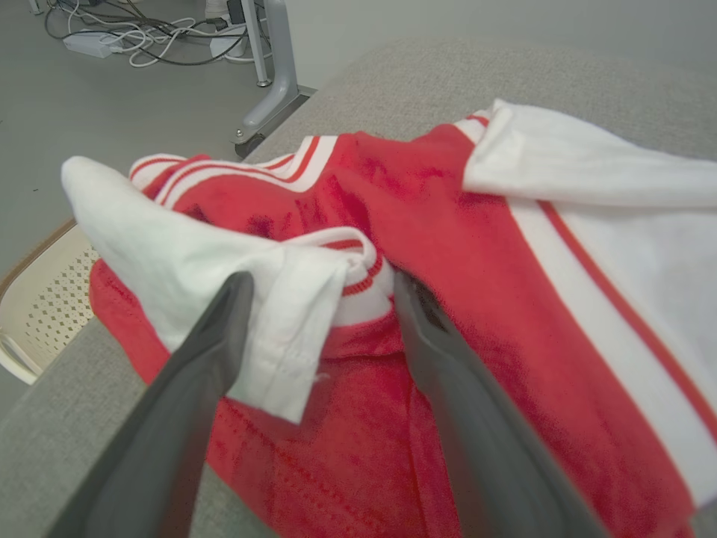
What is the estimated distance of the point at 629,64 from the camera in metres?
0.273

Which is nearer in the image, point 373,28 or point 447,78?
point 447,78

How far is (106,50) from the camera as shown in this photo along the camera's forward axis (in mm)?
1155

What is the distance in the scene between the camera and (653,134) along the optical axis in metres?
0.211

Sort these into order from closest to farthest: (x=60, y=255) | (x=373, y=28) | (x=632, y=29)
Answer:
(x=60, y=255), (x=632, y=29), (x=373, y=28)

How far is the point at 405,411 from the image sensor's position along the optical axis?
12.0cm

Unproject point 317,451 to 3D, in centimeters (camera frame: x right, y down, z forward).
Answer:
(-1.3, 5.9, 12.0)

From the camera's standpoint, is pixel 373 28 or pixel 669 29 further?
pixel 373 28

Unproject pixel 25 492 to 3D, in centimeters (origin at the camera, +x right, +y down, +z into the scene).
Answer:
(-13.3, 9.0, 13.3)

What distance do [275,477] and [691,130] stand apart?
11.05 inches

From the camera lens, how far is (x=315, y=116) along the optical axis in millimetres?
268

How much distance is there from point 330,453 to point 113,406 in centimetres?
9.9

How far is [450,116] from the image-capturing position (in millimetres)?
240

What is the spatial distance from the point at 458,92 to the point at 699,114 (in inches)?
5.72

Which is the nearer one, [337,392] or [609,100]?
[337,392]

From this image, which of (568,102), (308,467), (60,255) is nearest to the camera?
(308,467)

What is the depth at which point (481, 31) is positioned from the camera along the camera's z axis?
0.538 m

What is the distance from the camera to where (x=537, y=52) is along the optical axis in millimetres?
294

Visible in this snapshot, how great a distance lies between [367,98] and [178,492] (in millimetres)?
275

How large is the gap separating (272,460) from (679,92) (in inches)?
12.74

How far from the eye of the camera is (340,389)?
0.128 meters

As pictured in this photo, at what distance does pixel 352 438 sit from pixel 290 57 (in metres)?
0.837

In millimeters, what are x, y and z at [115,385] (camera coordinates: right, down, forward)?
(-106, 51, 153)
